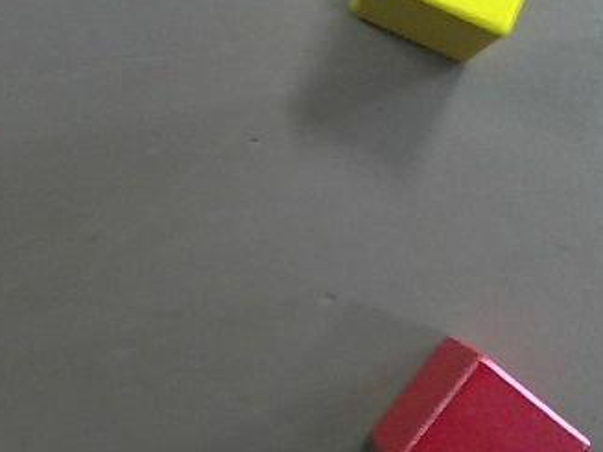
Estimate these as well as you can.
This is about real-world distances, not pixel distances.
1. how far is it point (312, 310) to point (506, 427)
About 8.3 centimetres apart.
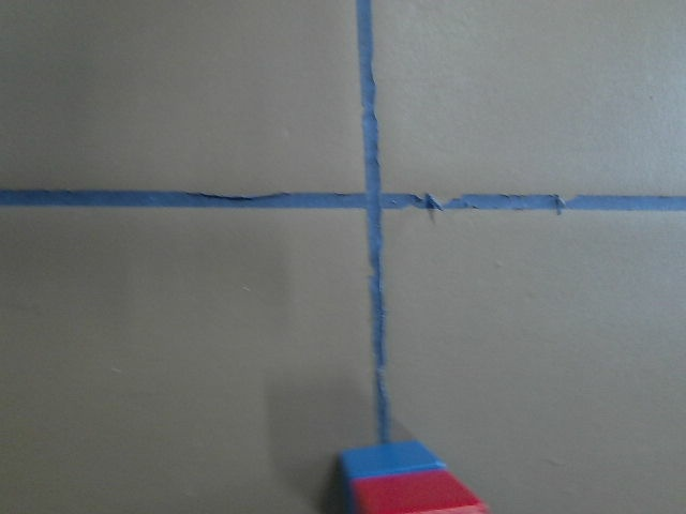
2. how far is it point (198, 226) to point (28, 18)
About 16.7 centimetres apart.
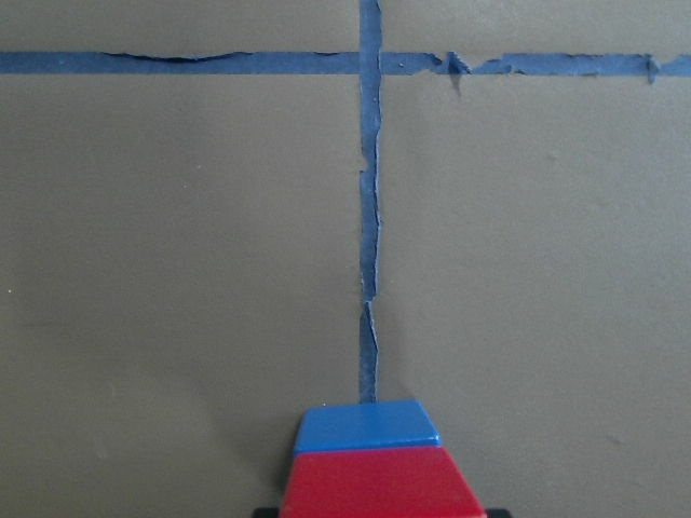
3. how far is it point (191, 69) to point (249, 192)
About 6.0 centimetres apart.
